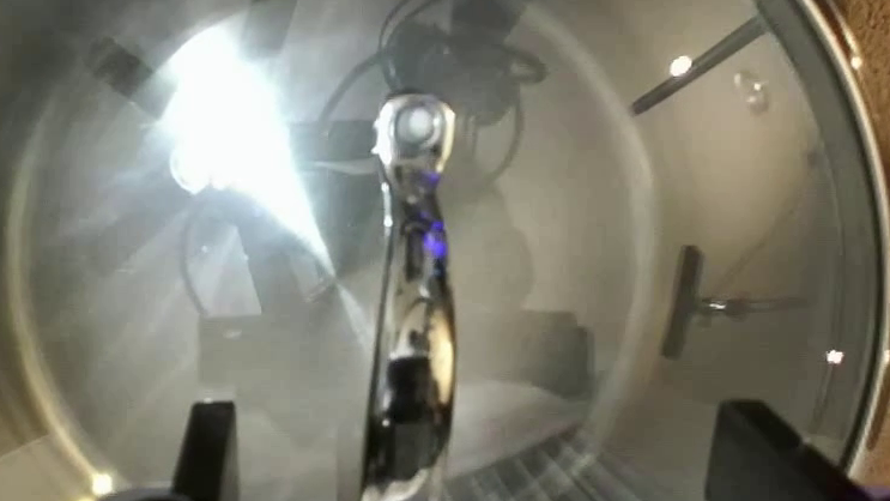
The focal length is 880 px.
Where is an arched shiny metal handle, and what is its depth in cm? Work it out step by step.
Location: (416, 338)
Endpoints: (373, 345), (457, 351)
Apparent size = √((457 - 373)² + (351 - 345)²) = 84 px
Physical size ≈ 1.5 cm
Depth = focal length × physical size / apparent size = 880 × 1.5 / 84 = 15.7 cm
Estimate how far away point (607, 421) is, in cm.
32.1
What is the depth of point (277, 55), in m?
0.295
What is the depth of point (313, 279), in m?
0.317
